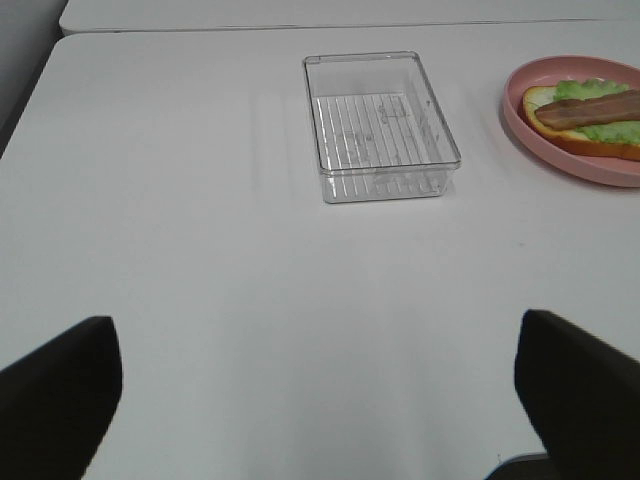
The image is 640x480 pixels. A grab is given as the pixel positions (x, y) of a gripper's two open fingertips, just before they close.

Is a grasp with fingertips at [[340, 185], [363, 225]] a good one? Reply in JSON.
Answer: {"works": false, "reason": "off_balance"}

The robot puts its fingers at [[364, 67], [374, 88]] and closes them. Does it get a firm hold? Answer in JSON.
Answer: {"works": true}

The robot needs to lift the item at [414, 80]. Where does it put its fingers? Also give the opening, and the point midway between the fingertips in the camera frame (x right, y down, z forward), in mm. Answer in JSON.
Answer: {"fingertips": [[298, 136], [325, 136]], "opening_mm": 30, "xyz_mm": [-7, -88, 532]}

